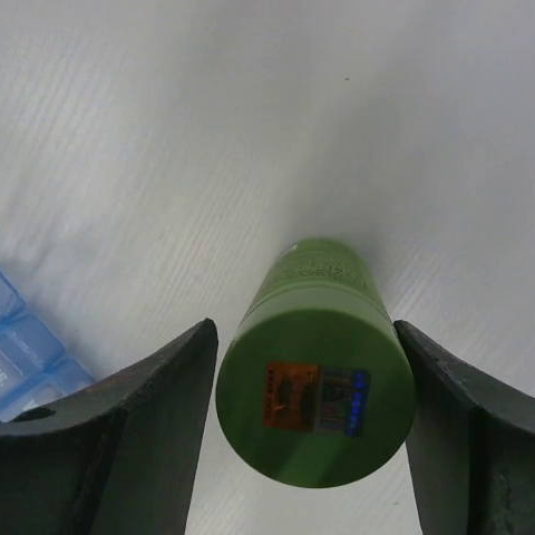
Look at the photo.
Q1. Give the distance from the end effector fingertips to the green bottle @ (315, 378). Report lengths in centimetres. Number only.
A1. 4.6

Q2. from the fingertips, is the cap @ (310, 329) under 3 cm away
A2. No

